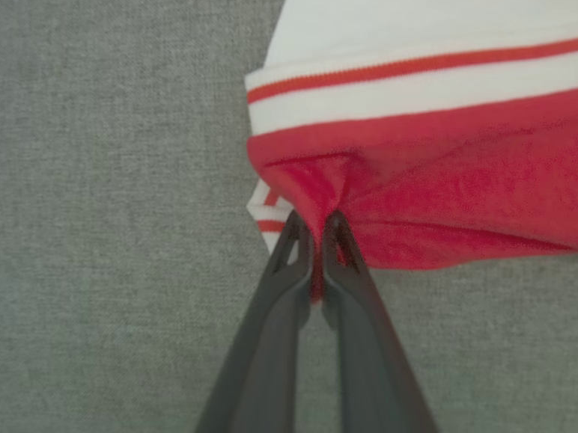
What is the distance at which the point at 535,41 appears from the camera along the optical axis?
0.305ft

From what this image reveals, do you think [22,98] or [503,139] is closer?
[503,139]

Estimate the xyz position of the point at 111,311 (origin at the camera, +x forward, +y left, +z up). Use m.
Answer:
(0.127, 0.060, -0.032)

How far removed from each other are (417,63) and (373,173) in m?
0.033

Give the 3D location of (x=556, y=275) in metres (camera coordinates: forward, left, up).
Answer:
(0.100, -0.076, -0.017)

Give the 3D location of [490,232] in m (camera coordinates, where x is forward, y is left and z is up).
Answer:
(0.102, -0.057, -0.004)

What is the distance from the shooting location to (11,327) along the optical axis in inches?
5.32

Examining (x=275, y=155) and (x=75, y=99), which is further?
(x=75, y=99)

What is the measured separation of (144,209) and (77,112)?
0.041 meters

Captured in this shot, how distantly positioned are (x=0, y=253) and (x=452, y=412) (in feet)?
0.533

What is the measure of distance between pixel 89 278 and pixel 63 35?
3.29 inches

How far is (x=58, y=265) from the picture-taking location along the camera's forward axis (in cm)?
12.8

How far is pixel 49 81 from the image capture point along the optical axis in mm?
124

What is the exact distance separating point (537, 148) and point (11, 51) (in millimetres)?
174

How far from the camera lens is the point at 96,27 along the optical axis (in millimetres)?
120

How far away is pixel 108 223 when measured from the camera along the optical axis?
4.85 inches

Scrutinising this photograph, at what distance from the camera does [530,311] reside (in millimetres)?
103

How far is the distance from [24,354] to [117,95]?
0.100 meters

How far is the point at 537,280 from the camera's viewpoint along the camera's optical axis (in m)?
0.101

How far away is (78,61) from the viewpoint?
12.2 cm
